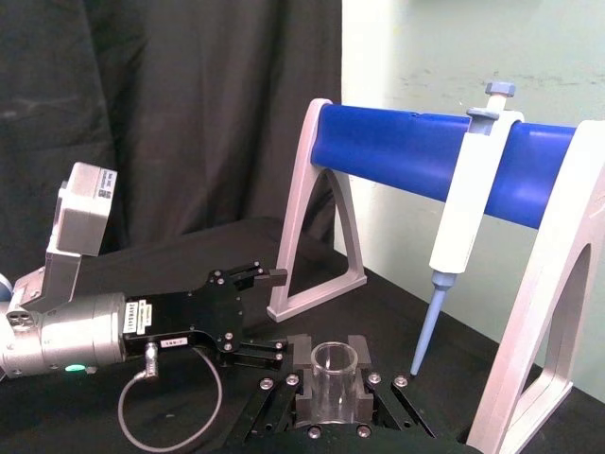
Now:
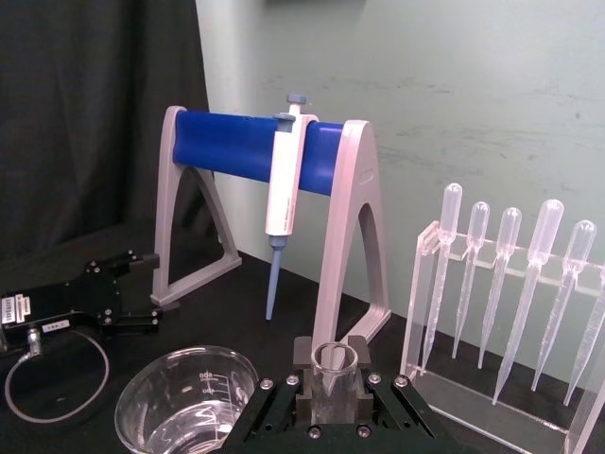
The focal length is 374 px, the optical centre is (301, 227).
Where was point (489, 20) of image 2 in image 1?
out of view
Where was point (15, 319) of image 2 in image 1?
[136, 329]
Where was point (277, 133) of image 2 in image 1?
[468, 136]
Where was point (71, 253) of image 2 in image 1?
[194, 246]
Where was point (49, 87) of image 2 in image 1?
[193, 79]
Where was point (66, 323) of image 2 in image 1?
[184, 340]
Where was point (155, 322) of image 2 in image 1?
[279, 356]
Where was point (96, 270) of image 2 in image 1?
[220, 281]
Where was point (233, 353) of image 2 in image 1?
hidden
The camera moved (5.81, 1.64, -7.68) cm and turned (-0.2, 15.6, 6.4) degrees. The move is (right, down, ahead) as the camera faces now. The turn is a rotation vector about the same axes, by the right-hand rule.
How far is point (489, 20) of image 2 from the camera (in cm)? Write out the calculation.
In image 1: out of view, so can't triangulate
Depth by eye: about 58.2 cm
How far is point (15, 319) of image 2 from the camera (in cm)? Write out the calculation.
In image 1: (136, 329)
Lens distortion: small
With the camera's turn undone = (136, 329) rotated by (0.2, -15.6, -6.4) degrees = (10, 373)
Shift in y = 373 - 319 = 54 px
Pixels from centre = 373 - 227 = 146 px
Depth = (focal length * move down - pixels from centre * move ahead) / shift = (374 * 1.64 - 146 * (-7.68)) / 54 = (613.36 - (-1121.28)) / 54 = 1734.64 / 54 = 32.1 cm
